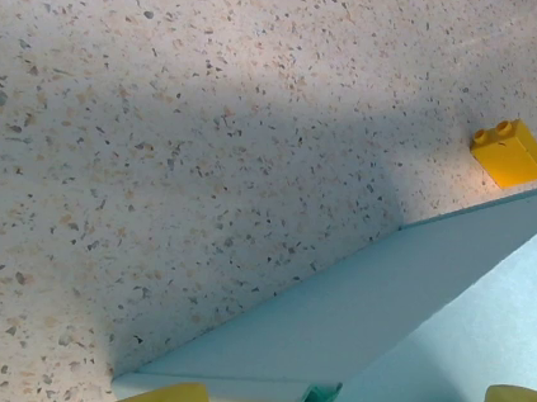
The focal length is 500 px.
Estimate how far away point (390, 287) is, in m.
0.148
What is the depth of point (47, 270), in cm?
14.8
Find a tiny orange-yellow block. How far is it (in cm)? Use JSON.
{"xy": [508, 150], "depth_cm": 29.6}
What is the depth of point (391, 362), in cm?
9.4
